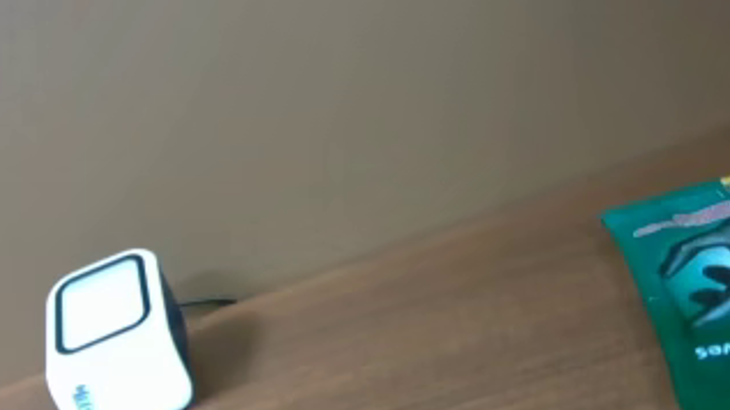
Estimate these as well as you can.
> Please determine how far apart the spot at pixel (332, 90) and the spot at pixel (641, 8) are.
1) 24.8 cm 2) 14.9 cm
1
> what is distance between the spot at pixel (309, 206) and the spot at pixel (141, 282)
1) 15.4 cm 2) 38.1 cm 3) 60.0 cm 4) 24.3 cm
1
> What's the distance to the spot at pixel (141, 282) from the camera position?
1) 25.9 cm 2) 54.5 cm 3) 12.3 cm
2
